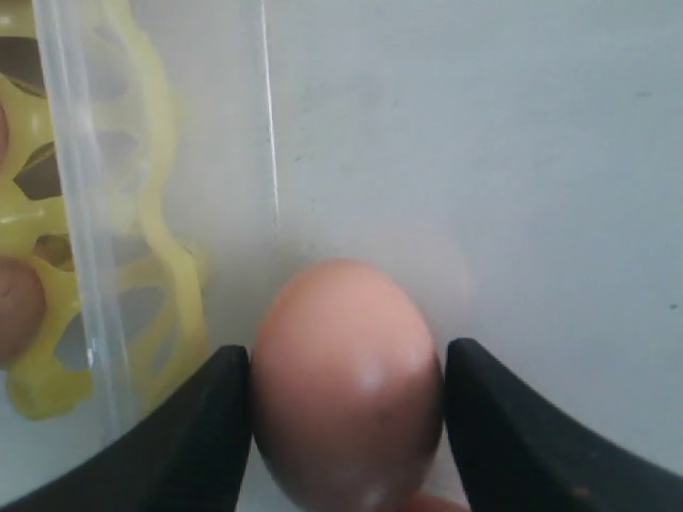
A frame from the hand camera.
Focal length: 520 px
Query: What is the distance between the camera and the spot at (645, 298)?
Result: Close to 11.1 cm.
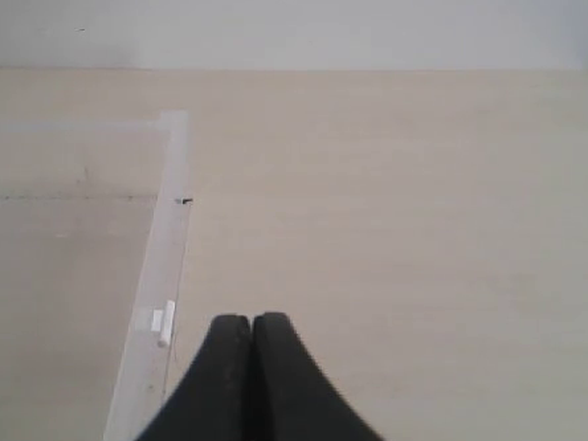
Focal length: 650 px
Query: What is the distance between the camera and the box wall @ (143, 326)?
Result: Close to 26.6 cm.
